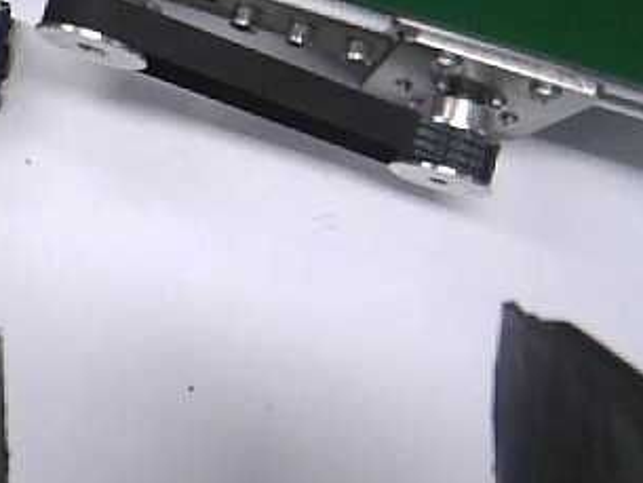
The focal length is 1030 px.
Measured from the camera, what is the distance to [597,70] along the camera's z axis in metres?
0.246

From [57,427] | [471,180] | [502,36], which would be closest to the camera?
[502,36]

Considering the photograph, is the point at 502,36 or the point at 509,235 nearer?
the point at 502,36

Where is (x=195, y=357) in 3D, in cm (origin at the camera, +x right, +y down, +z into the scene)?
(-3.7, 3.3, 30.1)

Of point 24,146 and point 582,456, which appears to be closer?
point 582,456

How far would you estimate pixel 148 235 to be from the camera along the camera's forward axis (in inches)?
11.90

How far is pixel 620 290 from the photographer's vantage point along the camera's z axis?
316mm

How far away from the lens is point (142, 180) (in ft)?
0.994

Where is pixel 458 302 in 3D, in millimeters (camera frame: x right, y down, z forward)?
(40, 18, 310)

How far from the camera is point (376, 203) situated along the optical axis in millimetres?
310

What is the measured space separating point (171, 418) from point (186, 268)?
0.043 m

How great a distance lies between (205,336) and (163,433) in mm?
30

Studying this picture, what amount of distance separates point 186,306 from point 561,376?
204mm

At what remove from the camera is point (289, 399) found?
11.96 inches

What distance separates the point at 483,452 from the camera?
0.309 meters

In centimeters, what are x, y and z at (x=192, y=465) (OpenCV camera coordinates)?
(-3.7, 6.3, 30.0)

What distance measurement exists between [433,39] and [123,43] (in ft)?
0.238

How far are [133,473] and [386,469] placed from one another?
7.2cm

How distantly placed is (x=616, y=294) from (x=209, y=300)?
12.0 centimetres

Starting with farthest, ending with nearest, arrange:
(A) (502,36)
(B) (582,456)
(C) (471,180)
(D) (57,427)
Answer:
(D) (57,427) > (C) (471,180) > (A) (502,36) > (B) (582,456)

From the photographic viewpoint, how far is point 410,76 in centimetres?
26.2

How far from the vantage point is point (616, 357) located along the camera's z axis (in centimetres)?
10.8

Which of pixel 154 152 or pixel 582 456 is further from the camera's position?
pixel 154 152
